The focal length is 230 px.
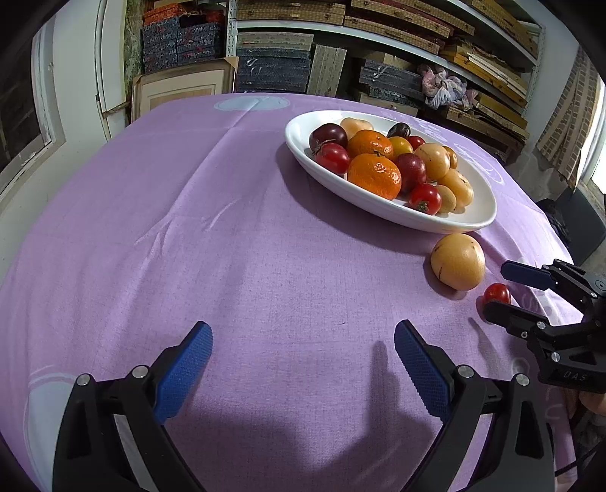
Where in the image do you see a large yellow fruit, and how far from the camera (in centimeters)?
(456, 260), 14.0 centimeters

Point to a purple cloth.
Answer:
(228,246)

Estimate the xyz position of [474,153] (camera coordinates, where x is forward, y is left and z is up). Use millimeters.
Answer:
(442, -441, 271)

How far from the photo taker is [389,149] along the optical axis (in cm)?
20.1

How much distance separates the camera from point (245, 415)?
95 mm

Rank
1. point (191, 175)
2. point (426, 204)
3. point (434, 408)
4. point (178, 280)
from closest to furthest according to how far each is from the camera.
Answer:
1. point (434, 408)
2. point (178, 280)
3. point (426, 204)
4. point (191, 175)

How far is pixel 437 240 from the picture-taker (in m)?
0.191

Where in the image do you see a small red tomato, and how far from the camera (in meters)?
(497, 293), 0.132 meters

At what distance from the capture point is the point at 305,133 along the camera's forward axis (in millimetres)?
247

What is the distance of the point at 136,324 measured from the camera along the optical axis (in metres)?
0.114

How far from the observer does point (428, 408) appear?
68mm

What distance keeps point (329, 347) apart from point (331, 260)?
0.062m

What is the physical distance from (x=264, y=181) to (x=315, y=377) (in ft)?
0.578

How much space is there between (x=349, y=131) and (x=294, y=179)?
4.09 inches

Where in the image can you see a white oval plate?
[469,223]

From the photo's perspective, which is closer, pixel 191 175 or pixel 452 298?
pixel 452 298

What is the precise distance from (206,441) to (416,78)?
1513mm

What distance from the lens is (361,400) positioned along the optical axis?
10.5cm

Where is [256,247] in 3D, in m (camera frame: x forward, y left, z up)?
(0.162, 0.034, 0.007)

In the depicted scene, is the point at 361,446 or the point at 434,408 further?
the point at 361,446

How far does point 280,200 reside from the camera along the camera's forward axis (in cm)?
19.8
